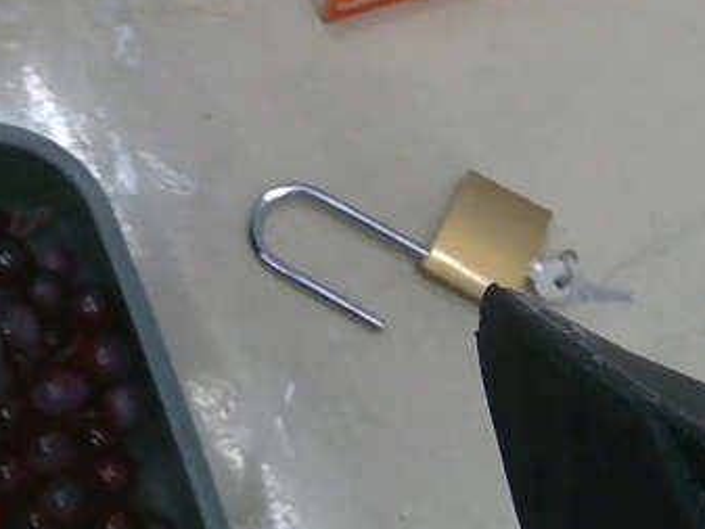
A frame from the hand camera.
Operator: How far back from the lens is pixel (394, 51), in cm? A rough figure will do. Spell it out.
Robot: forty-three centimetres
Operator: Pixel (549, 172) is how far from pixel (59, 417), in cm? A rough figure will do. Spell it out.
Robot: twenty-seven centimetres
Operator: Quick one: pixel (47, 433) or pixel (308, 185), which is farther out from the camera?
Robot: pixel (308, 185)
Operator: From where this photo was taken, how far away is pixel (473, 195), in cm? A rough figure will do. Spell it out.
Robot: forty centimetres
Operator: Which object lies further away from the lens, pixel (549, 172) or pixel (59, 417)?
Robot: pixel (549, 172)
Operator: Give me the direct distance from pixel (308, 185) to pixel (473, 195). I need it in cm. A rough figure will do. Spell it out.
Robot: eight centimetres
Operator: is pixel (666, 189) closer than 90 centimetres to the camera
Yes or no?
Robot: yes
